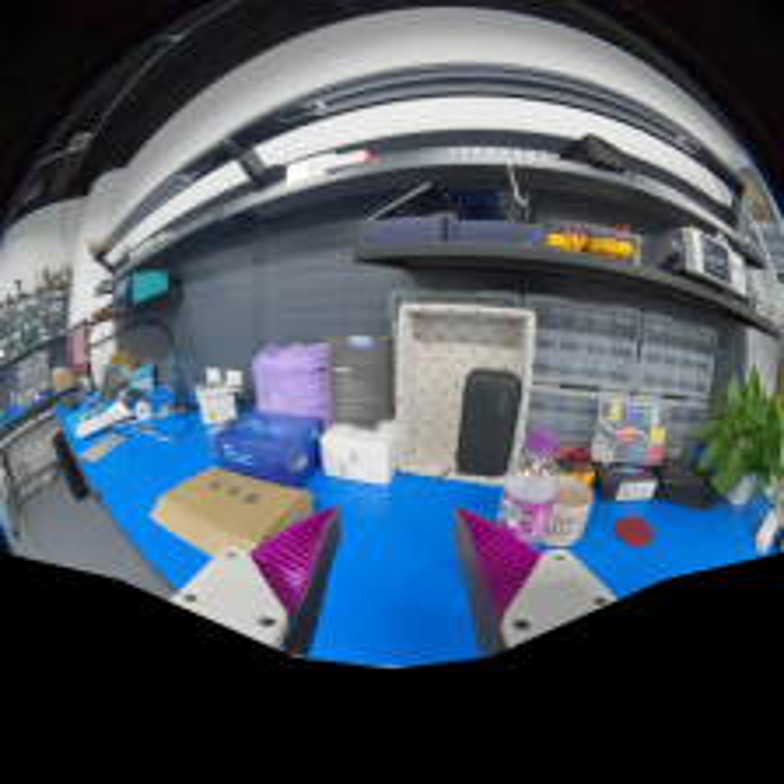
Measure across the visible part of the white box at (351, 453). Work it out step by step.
True span ≈ 15.5 cm
Edges: (323, 453), (397, 453)
Span in the image = 397 - 323 = 74 px
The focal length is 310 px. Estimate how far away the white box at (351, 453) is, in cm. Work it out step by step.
Depth = focal length × true span / span in the image = 310 × 15.5 / 74 = 64.9 cm
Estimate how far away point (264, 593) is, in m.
0.071
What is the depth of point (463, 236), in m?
0.536
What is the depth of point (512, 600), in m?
0.071
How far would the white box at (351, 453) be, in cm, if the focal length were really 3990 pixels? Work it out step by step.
Depth = focal length × true span / span in the image = 3990 × 15.5 / 74 = 835.7 cm
